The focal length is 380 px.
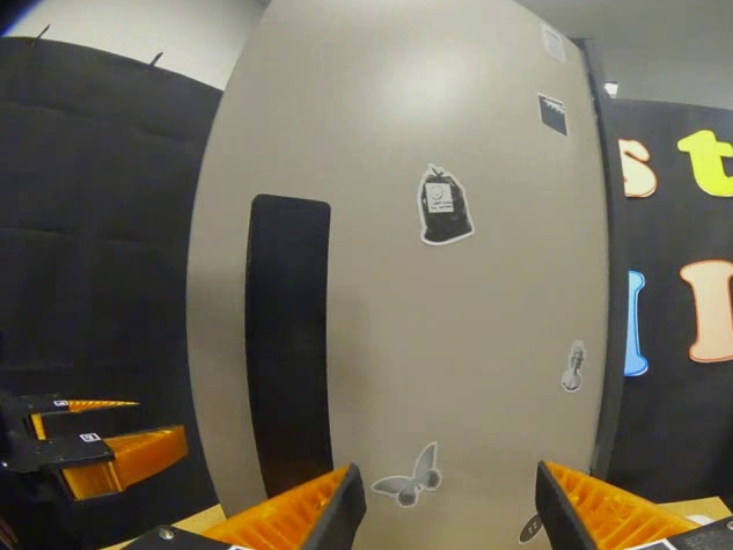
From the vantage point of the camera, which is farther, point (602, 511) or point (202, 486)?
point (202, 486)

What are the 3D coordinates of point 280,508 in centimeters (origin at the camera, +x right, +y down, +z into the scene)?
(-3.5, 8.9, 10.2)

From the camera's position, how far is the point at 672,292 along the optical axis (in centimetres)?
68.7

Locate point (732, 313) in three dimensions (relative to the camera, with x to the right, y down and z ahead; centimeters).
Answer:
(89.6, 9.0, 58.1)

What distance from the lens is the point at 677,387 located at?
0.62 m

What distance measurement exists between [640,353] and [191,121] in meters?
1.55

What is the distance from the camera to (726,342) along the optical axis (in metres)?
0.57

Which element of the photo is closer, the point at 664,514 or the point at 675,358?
the point at 664,514

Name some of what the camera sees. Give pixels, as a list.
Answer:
- cabinet door [400,339]

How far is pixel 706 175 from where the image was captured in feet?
2.25

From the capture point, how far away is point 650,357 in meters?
0.68

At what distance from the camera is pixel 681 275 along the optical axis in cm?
68.2

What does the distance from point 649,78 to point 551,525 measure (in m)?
1.60

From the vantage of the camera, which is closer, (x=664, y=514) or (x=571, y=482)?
(x=664, y=514)

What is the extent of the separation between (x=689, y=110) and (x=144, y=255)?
175.4 centimetres

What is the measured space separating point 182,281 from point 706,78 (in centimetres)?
205.3

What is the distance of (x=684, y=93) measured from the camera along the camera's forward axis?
32.86 inches

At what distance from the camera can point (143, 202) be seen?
3.204ft
